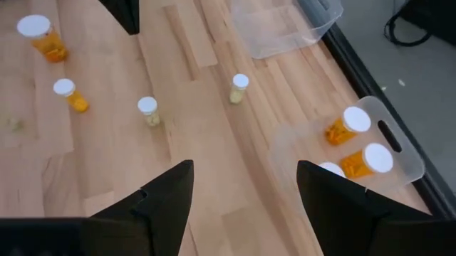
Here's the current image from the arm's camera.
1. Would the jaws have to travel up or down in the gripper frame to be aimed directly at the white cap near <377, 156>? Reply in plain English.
Move down.
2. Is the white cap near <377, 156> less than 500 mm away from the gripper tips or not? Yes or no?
yes
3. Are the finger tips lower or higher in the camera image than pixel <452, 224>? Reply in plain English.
The finger tips are higher in the camera image.
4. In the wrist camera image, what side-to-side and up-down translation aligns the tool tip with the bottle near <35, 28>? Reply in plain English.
310 mm left and 79 mm up.
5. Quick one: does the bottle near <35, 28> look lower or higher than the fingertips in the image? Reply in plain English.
The bottle near <35, 28> is higher in the image.
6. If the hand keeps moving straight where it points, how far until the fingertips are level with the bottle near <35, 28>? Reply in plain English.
Approx. 295 mm.
